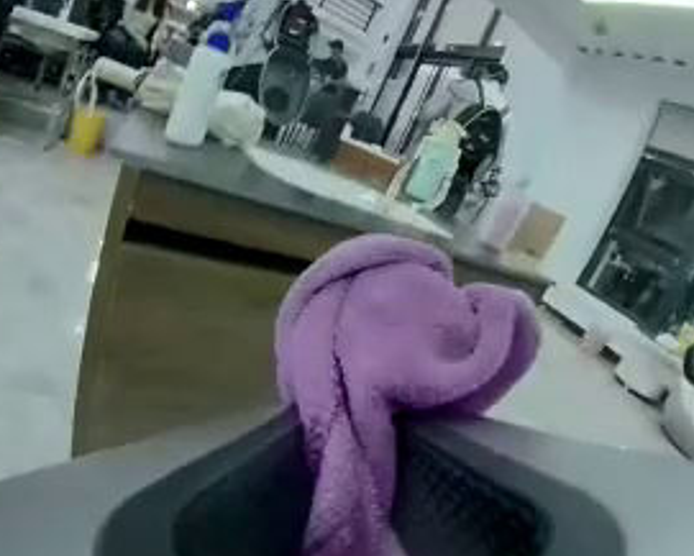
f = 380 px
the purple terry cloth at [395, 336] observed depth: 9.6 cm.
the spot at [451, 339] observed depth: 9.7 cm.
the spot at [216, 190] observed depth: 38.4 cm.
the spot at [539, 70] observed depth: 421.6 cm.
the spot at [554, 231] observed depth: 386.8 cm.
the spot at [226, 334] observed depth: 48.6 cm.
